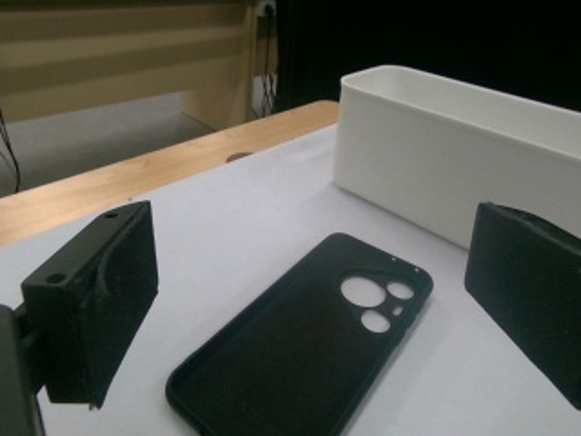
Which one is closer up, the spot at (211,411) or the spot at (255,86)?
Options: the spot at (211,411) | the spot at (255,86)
the spot at (211,411)
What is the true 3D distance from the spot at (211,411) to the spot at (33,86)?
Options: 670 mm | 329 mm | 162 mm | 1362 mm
1362 mm
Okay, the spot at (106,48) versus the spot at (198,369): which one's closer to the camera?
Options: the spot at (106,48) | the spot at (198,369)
the spot at (198,369)
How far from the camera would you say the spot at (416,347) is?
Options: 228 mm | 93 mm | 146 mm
228 mm
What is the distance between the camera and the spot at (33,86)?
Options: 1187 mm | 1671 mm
1187 mm
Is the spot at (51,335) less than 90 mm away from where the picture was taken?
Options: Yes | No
Yes
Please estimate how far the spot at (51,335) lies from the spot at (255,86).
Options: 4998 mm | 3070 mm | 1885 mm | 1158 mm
1885 mm
